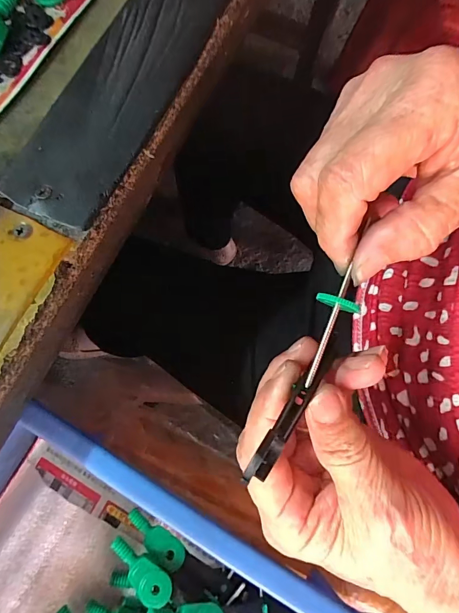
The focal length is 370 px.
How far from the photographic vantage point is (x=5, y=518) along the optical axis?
254 millimetres

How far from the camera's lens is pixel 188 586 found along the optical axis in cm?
24.3

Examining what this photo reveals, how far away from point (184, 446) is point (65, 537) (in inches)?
4.10

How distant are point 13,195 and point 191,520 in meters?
0.19

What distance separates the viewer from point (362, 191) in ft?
0.42

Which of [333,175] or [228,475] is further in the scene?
[228,475]

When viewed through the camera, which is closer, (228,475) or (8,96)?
(8,96)

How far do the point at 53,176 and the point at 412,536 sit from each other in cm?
21.7

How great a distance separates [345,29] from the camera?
1089mm

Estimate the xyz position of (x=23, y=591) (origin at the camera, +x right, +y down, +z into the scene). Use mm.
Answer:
(-140, 193, 249)

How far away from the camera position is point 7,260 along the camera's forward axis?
0.559ft

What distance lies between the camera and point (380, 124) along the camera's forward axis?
4.84 inches

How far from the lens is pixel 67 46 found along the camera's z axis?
200 millimetres

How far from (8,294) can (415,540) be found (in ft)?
0.65

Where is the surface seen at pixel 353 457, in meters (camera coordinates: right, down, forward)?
(0.048, 0.059, 0.152)

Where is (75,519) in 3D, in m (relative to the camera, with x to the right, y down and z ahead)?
(-0.107, 0.147, 0.256)

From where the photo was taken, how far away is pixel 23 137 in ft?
0.61

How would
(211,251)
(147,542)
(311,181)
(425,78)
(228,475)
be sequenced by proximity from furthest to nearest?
(211,251), (228,475), (147,542), (311,181), (425,78)

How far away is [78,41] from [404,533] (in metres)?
0.29

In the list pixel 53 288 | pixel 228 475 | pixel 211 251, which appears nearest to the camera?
pixel 53 288

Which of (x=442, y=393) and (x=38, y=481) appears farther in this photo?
(x=38, y=481)

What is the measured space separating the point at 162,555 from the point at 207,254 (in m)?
0.62

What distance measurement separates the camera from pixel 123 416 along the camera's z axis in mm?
311
